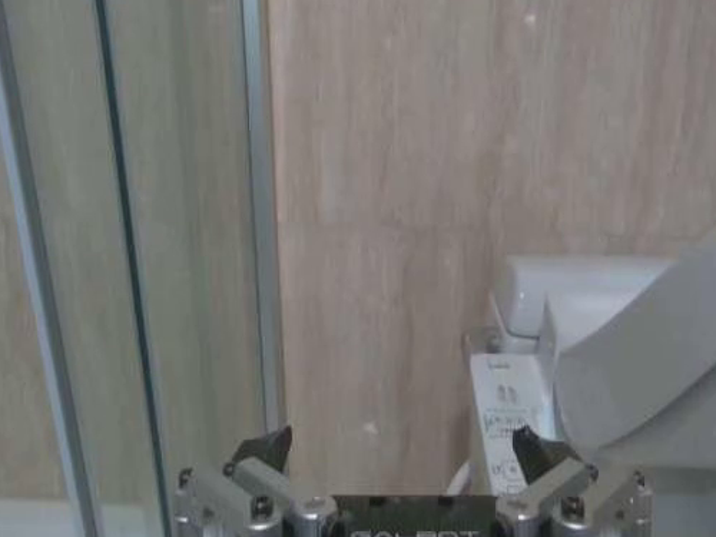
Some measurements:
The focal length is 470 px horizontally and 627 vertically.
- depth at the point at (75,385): 33.3 centimetres.
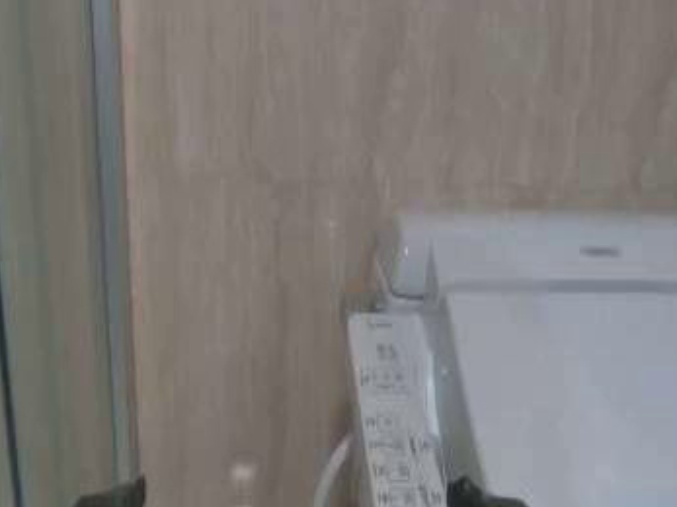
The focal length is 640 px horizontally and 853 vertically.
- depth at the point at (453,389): 57.7 centimetres.
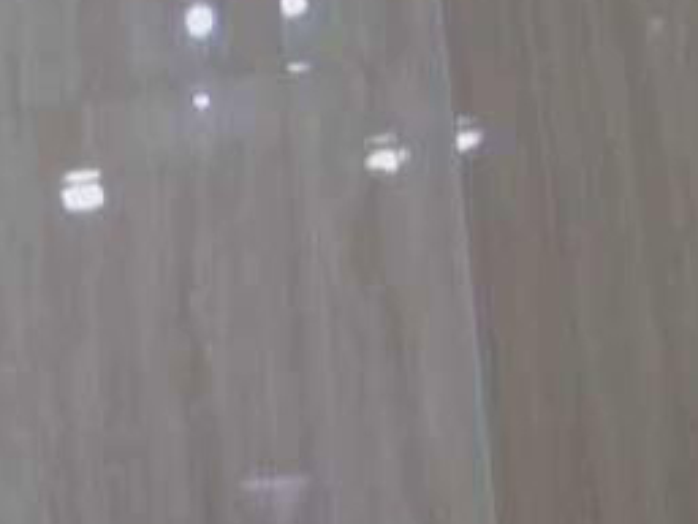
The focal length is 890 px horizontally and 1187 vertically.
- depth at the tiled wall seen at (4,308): 91.3 centimetres.
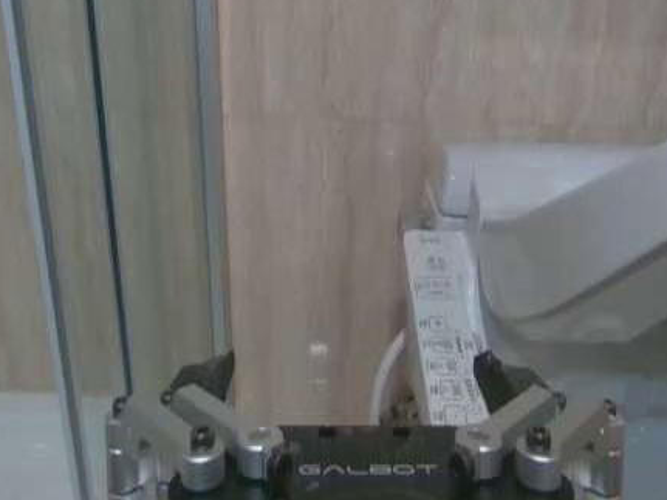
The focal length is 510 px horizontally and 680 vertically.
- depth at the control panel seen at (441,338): 52.7 centimetres.
